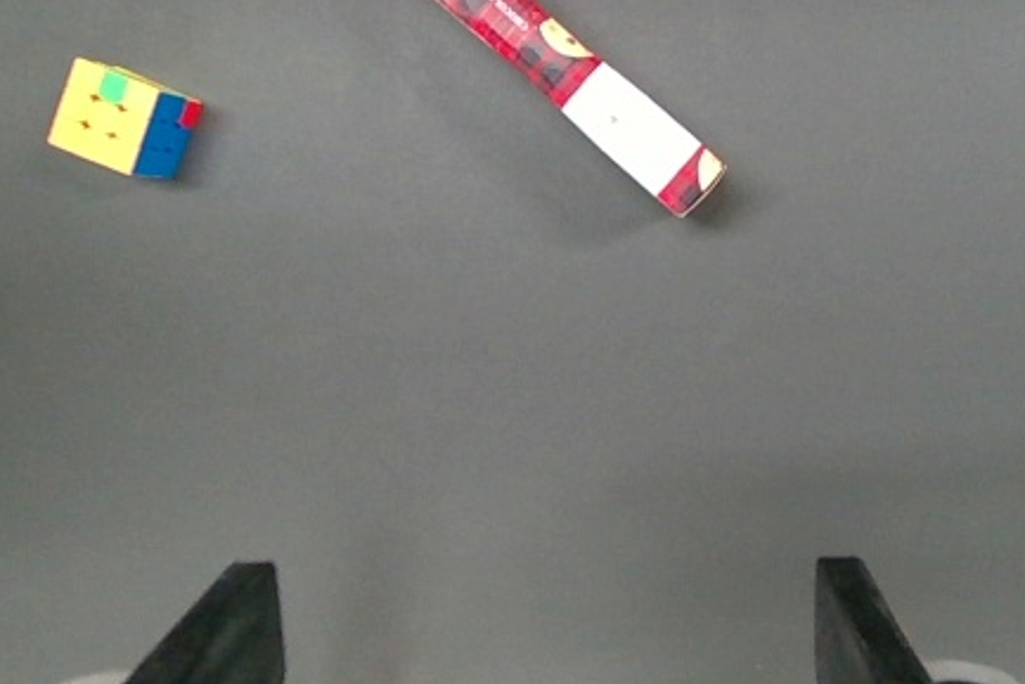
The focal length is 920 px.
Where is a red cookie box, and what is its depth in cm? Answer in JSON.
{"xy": [550, 53], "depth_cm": 51.7}
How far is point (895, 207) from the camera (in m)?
0.586
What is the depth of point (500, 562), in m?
0.615
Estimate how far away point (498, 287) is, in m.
0.599
